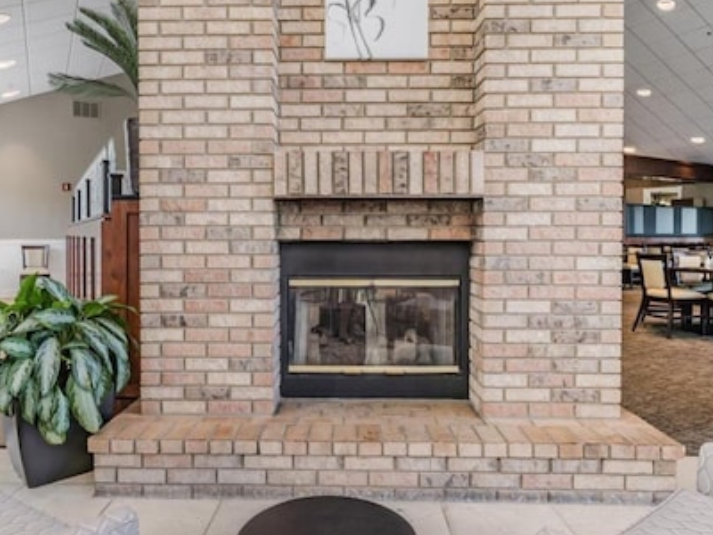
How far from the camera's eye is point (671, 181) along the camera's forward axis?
41.6 ft

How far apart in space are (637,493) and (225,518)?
60.9 inches

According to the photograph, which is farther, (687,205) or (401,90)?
(687,205)

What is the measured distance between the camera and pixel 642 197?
1563cm

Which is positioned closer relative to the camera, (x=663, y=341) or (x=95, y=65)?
(x=663, y=341)

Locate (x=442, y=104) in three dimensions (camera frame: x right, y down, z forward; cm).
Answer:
(39, -74, 267)

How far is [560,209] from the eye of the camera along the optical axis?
249 centimetres

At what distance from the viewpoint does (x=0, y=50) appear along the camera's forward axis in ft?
21.3

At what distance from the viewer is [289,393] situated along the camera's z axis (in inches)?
110

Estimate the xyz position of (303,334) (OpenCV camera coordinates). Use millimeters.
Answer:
(-248, 309, 2798)

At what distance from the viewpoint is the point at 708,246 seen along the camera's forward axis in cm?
983

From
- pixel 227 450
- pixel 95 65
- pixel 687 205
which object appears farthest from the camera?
pixel 687 205

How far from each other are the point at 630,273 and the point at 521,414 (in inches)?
351

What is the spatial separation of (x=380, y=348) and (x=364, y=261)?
420 mm

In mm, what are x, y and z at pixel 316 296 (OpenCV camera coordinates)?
(-188, 134, 2779)

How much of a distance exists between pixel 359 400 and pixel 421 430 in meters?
0.43

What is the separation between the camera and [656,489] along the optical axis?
92.0 inches

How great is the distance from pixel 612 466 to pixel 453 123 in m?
1.53

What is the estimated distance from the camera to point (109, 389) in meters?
2.49

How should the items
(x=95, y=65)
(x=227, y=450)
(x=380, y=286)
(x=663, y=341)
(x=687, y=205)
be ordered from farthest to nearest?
1. (x=687, y=205)
2. (x=95, y=65)
3. (x=663, y=341)
4. (x=380, y=286)
5. (x=227, y=450)

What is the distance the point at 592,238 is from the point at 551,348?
49 cm

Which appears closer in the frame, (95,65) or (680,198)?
(95,65)

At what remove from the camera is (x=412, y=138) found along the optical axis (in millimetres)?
2677
